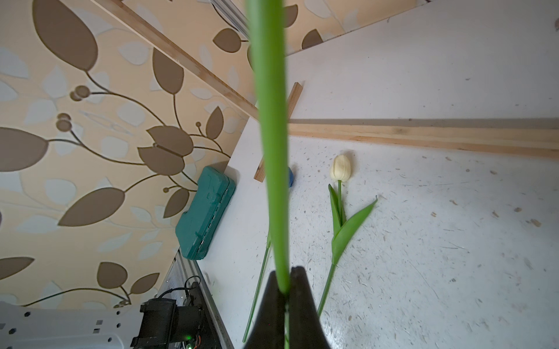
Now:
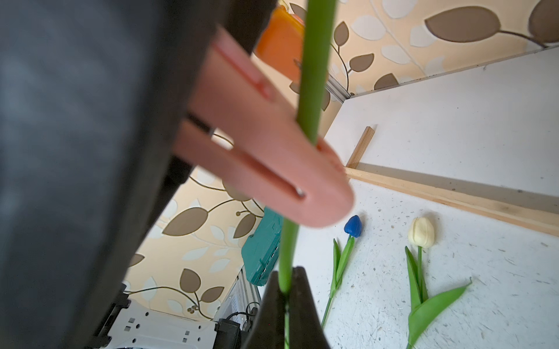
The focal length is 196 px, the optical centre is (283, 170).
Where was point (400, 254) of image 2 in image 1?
[325, 193]
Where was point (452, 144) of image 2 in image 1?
[364, 90]
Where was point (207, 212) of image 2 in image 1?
[123, 192]
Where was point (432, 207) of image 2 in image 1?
[349, 146]
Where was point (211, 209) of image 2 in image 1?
[129, 188]
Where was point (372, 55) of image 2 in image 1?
[296, 7]
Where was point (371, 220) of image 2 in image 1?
[301, 169]
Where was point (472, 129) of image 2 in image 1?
[378, 75]
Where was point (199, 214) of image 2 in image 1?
[113, 195]
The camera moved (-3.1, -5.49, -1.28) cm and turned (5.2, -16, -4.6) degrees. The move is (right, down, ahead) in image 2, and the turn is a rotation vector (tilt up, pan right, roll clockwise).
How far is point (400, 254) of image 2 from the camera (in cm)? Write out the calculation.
Same point in image 1: (325, 193)
Lens distortion: small, but non-square pixels can throw off triangulation
Depth by eye ≈ 33.4 cm
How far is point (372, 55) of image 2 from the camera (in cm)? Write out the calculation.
Same point in image 1: (296, 7)
Lens distortion: small, but non-square pixels can throw off triangulation
Depth by eye ≈ 52.1 cm
